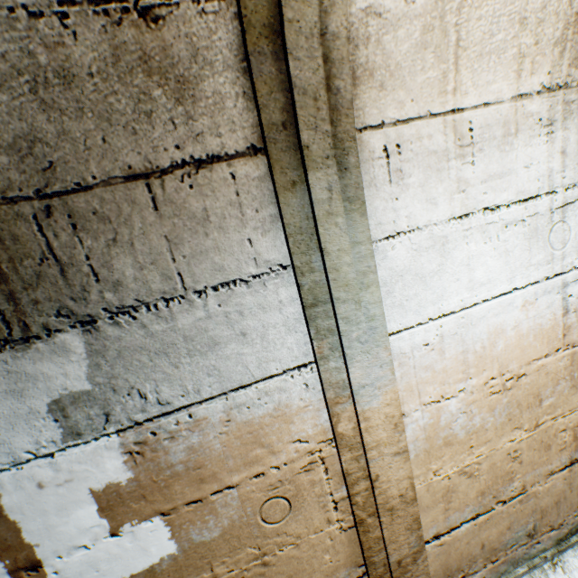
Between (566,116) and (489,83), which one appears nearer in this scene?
(489,83)

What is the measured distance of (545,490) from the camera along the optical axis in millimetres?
1381

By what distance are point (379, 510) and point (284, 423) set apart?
516 mm

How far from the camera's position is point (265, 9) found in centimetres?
65

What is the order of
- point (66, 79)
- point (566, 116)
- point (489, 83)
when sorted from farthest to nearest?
point (566, 116) → point (489, 83) → point (66, 79)

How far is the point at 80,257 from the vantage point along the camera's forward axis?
29.4 inches

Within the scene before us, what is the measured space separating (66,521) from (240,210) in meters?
1.06

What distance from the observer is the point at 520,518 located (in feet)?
4.50

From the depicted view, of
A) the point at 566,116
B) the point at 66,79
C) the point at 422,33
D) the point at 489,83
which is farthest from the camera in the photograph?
the point at 566,116

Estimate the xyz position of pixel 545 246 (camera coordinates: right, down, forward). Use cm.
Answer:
(100, -17, 112)

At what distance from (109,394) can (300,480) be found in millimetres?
706

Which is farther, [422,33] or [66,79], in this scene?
[422,33]

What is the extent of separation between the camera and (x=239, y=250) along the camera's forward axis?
0.85m

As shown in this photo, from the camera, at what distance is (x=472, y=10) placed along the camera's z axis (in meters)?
0.82

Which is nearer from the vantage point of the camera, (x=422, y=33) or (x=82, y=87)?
(x=82, y=87)

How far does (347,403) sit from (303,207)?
0.66 m

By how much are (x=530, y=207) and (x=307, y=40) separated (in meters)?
0.98

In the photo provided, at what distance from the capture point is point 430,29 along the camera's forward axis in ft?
2.65

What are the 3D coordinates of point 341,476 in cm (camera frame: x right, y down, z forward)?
(20, 70, 108)

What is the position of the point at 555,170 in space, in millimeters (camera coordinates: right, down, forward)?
(987, -439, 1069)

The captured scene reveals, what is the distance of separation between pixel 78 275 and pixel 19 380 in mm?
323

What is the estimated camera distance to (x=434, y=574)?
1.29m

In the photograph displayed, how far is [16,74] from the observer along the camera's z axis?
2.00 ft
